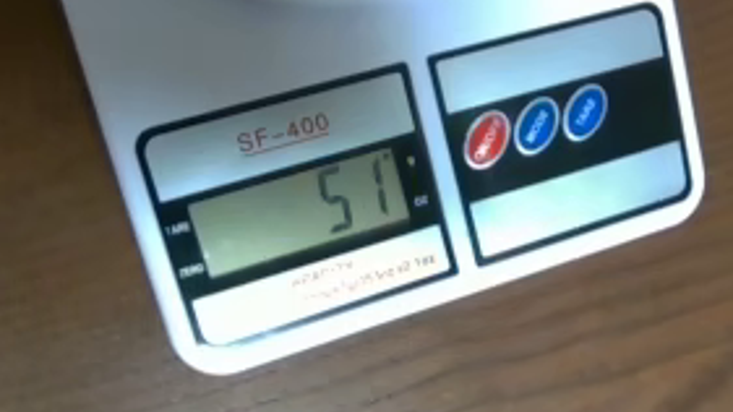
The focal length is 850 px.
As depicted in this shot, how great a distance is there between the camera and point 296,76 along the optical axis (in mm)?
206

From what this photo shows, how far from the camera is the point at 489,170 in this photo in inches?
8.62

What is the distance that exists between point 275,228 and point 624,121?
0.098m

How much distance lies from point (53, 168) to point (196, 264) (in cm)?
4.6

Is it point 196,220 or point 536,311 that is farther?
point 536,311

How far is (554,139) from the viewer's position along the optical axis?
0.223 metres

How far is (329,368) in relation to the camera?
22.8 centimetres

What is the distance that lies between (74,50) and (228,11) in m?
0.036

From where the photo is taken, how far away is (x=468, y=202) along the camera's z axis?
0.218 m

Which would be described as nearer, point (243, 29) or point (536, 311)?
point (243, 29)

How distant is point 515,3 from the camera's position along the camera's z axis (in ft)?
0.714

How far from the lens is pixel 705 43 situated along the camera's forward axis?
0.254m

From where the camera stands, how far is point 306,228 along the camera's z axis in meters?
0.209

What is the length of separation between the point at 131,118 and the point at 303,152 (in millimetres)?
40

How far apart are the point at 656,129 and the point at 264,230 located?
0.359 ft

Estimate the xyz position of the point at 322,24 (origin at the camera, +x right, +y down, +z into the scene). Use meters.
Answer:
(-0.010, -0.043, 0.207)

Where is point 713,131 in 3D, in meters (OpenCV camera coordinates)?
(0.106, -0.023, 0.254)

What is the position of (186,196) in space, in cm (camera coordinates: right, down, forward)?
(-4.2, -0.2, 20.2)

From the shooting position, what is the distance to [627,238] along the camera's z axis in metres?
0.230

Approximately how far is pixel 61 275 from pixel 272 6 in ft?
0.277
